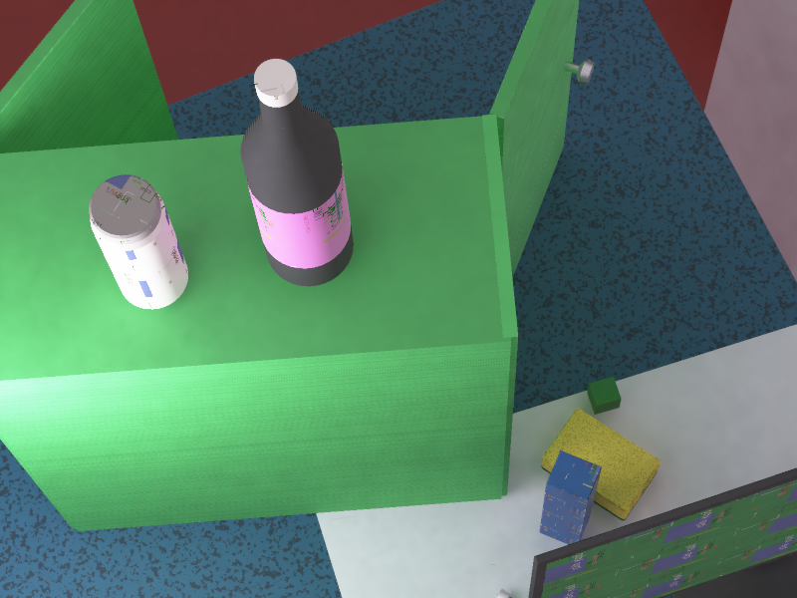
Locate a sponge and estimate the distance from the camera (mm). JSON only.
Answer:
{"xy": [611, 453], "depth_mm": 1971}

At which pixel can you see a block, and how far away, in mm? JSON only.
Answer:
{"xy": [604, 395], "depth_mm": 2003}

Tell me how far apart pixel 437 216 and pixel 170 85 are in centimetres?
153.7

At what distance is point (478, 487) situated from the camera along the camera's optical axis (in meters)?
1.948

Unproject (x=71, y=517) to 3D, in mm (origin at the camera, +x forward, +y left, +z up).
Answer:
(1947, 349, -233)

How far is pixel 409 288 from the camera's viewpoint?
1558 mm

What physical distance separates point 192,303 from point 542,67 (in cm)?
42.7

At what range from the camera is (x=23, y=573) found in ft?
6.514

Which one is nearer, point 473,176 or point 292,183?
point 292,183

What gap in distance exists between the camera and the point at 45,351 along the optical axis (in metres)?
1.548

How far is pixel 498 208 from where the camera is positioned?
158.1 centimetres

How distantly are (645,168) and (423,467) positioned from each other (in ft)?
1.636

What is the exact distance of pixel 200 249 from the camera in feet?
5.177

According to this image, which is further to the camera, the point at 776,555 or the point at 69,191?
the point at 776,555

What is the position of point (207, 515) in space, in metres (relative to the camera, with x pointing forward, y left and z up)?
(1.977, 0.207, -0.235)

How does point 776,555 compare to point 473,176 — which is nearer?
point 473,176

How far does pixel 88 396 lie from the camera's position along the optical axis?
62.65 inches

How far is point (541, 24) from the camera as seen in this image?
64.89 inches

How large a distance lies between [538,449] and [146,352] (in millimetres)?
609
